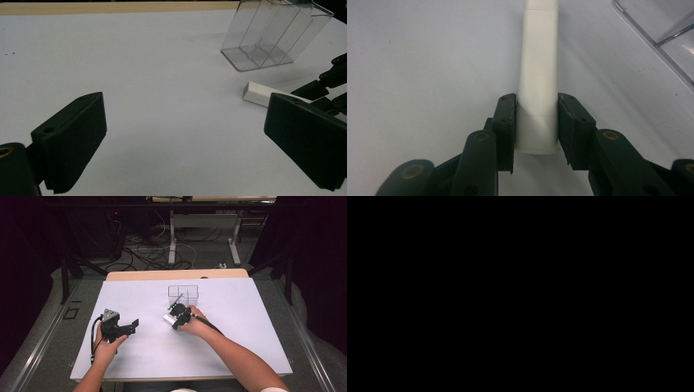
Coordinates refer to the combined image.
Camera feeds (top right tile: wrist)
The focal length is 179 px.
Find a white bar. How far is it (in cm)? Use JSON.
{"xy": [537, 77], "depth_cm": 8.3}
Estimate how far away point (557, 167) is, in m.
0.109
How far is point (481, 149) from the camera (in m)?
0.061
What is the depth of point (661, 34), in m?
0.111
